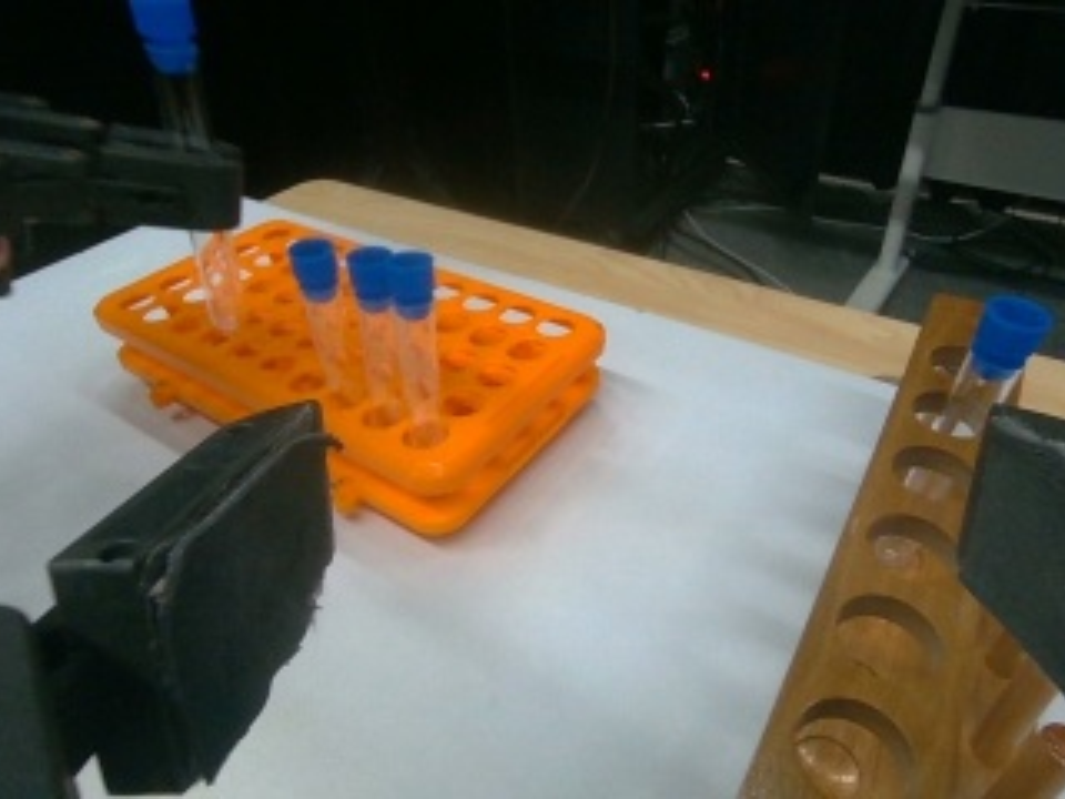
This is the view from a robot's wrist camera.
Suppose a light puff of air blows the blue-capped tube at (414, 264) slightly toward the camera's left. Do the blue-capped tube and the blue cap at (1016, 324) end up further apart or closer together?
Further apart.
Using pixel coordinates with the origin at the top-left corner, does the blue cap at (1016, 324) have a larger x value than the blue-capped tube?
Yes.
